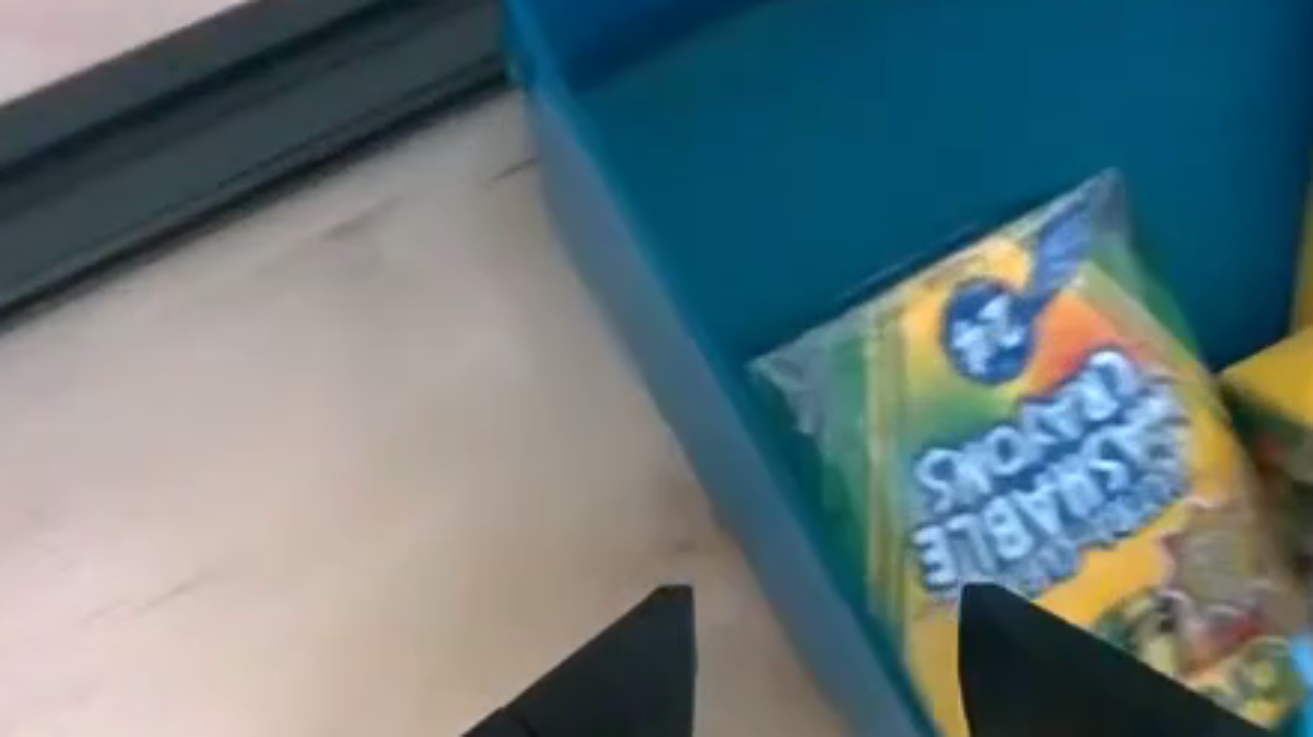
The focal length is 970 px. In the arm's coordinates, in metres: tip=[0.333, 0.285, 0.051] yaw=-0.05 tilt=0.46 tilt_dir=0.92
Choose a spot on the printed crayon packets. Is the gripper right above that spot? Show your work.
Printed crayon packets: pixel (1057, 475)
Going straight down, the gripper lands at: (713, 574)
Offset right in the picture: about 0.044 m
Offset up in the picture: about 0.016 m
Picture right, in the arm's axes = (cos(yaw), sin(yaw)) = (cos(-0.05), sin(-0.05)) = (0.999, -0.050)
Picture up, in the arm's axes = (-sin(yaw), cos(yaw)) = (0.050, 0.999)
Move = offset right * picture right + offset up * picture up = 0.044 * (0.999, -0.050) + 0.016 * (0.050, 0.999) = (0.045, 0.014) m
Target = tip + move = (0.333, 0.285) + (0.045, 0.014) = (0.378, 0.299) m
Length of the move = sqrt(0.045^2 + 0.014^2) = 0.047 m
Lined up (within 0.02 m)? 0.047 >= 0.02, so no
